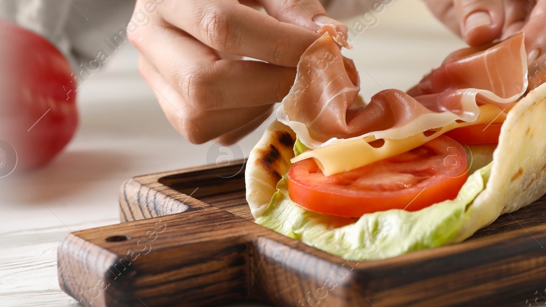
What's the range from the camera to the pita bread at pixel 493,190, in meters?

Estimated at 0.554 meters.

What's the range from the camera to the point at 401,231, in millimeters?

Close to 537 millimeters.

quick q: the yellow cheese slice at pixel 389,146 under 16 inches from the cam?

no

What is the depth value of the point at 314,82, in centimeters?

Roughly 61.8 centimeters from the viewpoint.

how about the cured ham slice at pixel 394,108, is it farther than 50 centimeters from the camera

yes

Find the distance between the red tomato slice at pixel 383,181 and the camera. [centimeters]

About 57.9 centimeters.

